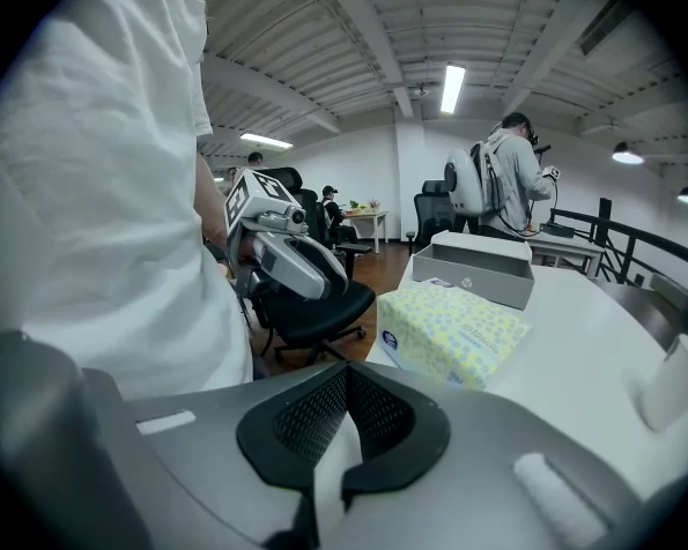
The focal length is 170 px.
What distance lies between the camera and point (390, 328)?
178 millimetres

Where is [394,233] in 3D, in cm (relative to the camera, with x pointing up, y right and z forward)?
(82.5, 101.6, 336.3)

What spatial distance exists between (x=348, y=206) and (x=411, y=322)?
371.5 centimetres

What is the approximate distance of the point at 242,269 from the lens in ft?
0.656

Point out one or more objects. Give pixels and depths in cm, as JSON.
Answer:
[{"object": "tissue box", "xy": [449, 331], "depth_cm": 11.8}]

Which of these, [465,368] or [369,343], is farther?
[369,343]

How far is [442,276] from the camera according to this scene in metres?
0.323

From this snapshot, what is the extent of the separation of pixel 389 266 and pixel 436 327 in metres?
2.321

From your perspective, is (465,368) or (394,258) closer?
(465,368)

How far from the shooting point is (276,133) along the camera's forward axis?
3.100 meters

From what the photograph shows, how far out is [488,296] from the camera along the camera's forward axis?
264mm

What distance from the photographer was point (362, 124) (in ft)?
9.143

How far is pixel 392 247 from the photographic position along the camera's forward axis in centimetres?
312.2

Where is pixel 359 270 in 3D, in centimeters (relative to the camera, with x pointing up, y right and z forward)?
(5.6, 20.5, 236.2)

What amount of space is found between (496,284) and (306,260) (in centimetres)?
31.6

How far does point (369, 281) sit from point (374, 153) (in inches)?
102.00

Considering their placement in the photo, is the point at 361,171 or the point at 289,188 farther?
the point at 361,171

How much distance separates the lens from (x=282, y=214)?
0.215 meters
